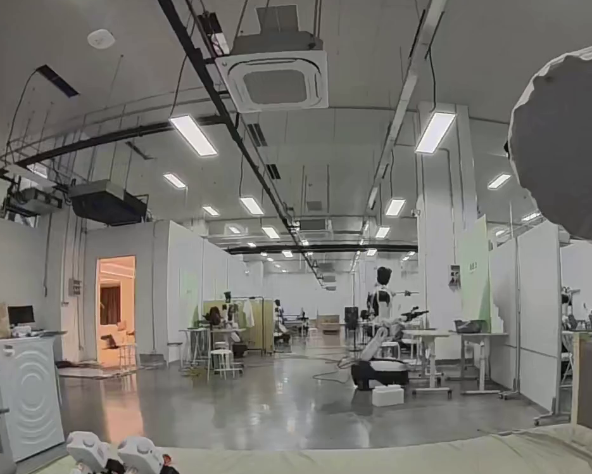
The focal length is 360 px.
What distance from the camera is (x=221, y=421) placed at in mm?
3099

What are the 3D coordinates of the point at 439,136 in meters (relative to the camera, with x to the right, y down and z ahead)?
(1.889, -1.475, 4.666)

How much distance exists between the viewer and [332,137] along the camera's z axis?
7.87 metres

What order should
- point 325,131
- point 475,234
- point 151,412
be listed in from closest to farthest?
point 151,412
point 475,234
point 325,131

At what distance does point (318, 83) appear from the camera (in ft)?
11.75

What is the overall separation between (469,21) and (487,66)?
106.8cm

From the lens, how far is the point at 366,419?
2917 millimetres

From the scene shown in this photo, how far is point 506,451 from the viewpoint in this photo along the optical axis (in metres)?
0.86

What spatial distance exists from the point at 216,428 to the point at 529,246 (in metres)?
3.48

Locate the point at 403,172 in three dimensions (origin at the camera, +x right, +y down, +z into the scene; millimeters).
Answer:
(2211, -1439, 7459)

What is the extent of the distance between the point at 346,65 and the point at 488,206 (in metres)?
4.06

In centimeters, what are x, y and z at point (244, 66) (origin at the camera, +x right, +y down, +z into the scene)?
(-54.6, -166.9, 332.0)

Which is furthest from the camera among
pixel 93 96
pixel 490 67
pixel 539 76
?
pixel 93 96

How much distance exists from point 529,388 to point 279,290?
563.3 cm

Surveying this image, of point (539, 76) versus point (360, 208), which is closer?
point (539, 76)

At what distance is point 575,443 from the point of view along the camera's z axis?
785mm

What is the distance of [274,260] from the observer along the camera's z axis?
25.999ft

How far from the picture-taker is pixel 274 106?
399.0 cm

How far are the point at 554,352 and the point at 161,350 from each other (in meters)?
6.68

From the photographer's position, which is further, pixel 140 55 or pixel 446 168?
pixel 446 168

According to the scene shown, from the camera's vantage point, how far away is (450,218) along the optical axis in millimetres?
6198

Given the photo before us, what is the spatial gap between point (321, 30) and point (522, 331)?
508.8 cm
